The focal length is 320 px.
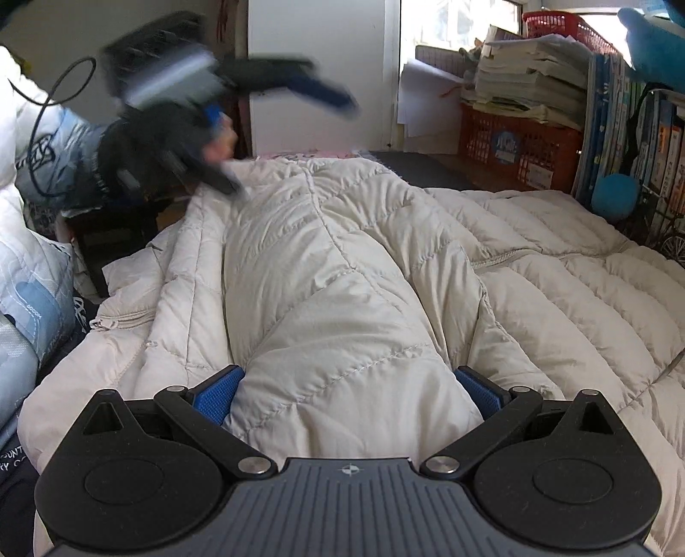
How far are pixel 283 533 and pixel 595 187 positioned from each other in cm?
53.2

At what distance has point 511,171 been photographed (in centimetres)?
53.5

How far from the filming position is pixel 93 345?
0.147m

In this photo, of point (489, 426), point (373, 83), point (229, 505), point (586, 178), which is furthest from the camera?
point (373, 83)

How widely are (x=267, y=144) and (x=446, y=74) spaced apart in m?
0.453

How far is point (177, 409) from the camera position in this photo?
0.236 feet

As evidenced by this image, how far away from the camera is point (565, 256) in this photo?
274mm

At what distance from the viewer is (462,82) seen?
592 mm

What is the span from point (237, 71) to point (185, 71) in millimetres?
43

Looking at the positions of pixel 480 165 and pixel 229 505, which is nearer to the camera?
pixel 229 505

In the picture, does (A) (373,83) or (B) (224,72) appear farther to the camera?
(A) (373,83)

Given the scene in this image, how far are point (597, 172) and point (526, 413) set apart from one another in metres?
0.484

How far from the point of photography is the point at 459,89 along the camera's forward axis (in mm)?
613

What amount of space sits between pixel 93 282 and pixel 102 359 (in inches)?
59.79

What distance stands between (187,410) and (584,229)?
43.1 centimetres

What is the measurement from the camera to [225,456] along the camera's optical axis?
58 millimetres

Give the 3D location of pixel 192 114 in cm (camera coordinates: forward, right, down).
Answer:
(18.8, -11.7, -13.6)

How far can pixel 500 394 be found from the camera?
0.088 metres

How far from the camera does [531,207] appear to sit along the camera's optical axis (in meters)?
0.364

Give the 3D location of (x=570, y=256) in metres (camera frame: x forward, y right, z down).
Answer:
(0.274, 0.227, -0.044)

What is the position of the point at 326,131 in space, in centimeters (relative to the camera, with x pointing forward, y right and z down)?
(66.4, -5.4, -38.3)

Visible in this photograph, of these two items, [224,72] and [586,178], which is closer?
[224,72]

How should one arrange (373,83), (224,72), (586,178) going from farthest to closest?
(373,83), (586,178), (224,72)
